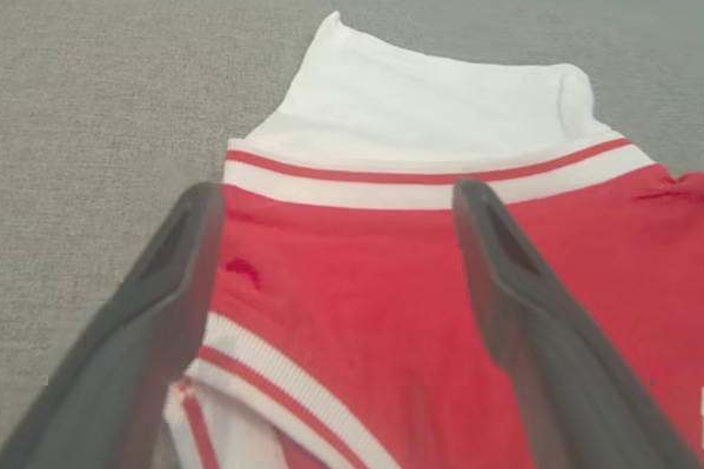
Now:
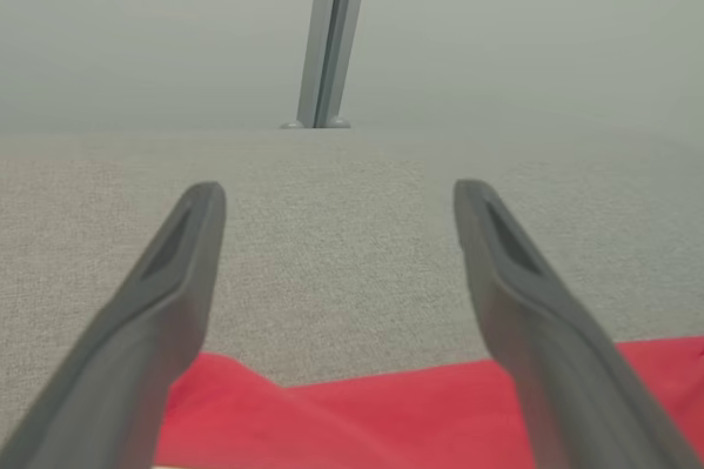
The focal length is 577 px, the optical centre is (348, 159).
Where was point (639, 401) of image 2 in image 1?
on the gripper
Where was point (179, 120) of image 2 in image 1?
out of view
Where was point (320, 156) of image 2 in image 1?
[529, 27]
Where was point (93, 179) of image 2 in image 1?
[229, 16]
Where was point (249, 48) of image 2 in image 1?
out of view
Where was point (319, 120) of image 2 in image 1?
out of view
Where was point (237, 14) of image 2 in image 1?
out of view
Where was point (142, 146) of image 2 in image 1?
out of view
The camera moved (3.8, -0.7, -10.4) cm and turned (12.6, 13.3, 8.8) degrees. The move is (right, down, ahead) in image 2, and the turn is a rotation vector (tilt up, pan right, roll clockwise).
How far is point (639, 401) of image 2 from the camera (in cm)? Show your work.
Same point in image 1: it moves with the camera, so can't triangulate
Depth ≈ 6.4 cm
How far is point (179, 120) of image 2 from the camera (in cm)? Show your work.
Same point in image 1: out of view, so can't triangulate
Depth ≈ 72.8 cm
